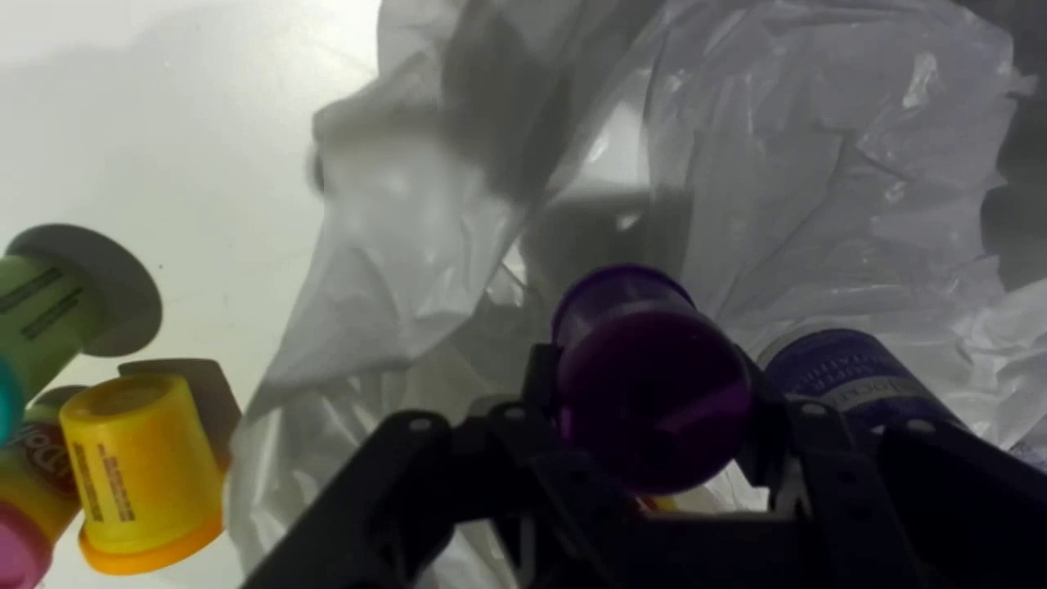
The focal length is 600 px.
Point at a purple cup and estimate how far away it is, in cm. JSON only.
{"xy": [654, 384], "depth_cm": 13.5}
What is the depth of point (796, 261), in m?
0.194
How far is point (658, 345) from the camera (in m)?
0.133
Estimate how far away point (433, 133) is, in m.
0.116
